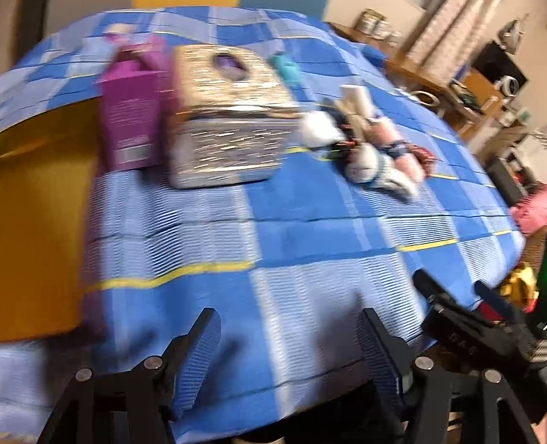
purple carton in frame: Yes
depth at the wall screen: No wall screen visible
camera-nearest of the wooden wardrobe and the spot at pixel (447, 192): No wooden wardrobe in view
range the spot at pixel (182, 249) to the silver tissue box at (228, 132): 11.0 cm
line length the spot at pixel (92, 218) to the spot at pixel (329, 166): 30.1 cm
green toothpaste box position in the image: Can't see any green toothpaste box
